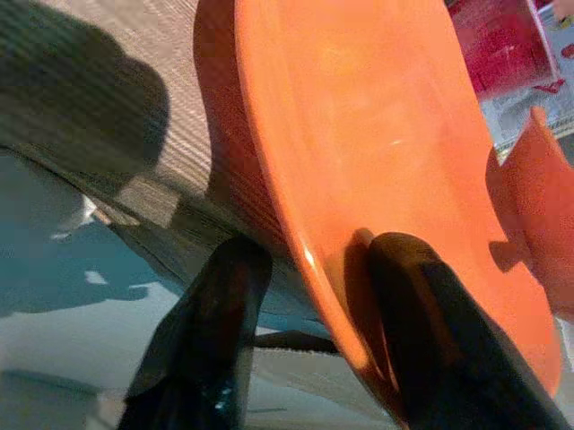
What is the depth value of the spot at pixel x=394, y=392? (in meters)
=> I'd say 0.073m.
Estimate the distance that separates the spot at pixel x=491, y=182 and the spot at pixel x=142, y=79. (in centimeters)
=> Best guess: 20.3cm.
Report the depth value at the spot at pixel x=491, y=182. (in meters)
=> 0.214m, roughly.
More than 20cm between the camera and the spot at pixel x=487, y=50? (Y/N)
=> Y
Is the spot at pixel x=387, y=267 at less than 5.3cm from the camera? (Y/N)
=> N
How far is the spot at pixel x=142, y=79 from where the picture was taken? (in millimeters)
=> About 76mm from the camera.
